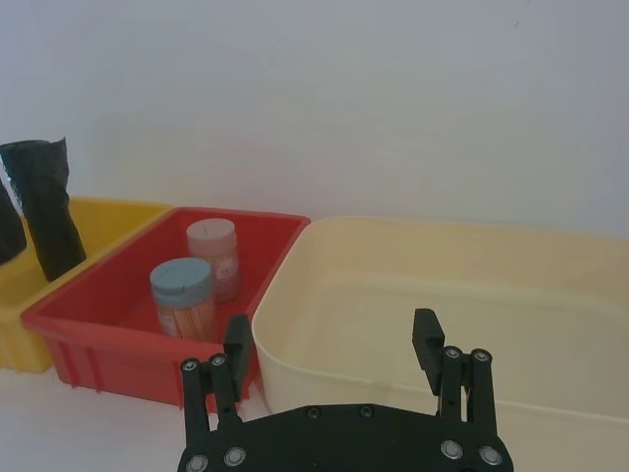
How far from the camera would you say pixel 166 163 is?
1.835ft

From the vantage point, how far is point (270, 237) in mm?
481

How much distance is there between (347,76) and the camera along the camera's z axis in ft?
1.474

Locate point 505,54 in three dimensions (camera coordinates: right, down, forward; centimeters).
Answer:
(19.4, -18.5, 39.4)

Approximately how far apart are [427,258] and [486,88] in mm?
194

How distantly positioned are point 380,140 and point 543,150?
0.180m

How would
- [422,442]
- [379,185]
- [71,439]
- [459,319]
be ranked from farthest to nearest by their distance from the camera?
[379,185] → [459,319] → [71,439] → [422,442]

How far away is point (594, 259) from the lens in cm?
40.7

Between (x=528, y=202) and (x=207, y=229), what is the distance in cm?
36.9

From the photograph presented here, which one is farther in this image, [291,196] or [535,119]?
[291,196]

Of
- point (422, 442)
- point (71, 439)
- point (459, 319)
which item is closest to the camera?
point (422, 442)

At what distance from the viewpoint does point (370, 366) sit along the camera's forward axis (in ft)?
1.146

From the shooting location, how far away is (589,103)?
392 millimetres

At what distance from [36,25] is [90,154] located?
173mm

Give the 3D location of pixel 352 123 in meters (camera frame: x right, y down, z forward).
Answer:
(0.046, -0.136, 0.474)

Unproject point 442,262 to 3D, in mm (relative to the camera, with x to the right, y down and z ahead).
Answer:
(145, 30, 442)

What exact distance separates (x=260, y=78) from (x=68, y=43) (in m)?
0.268

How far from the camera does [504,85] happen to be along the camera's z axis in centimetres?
40.8

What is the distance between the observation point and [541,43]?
1.248 feet

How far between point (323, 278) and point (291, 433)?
0.354m

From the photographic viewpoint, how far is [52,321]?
29.0 cm

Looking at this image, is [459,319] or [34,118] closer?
[459,319]

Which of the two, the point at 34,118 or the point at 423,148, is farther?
the point at 34,118
